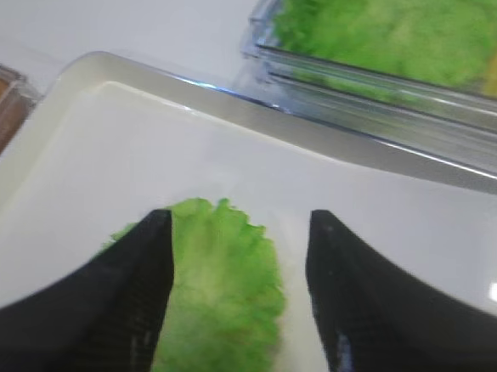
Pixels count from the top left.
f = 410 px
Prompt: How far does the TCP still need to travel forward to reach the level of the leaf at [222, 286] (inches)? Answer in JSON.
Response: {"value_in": 2.6}

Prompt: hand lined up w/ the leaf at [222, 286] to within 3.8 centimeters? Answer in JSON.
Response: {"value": false}

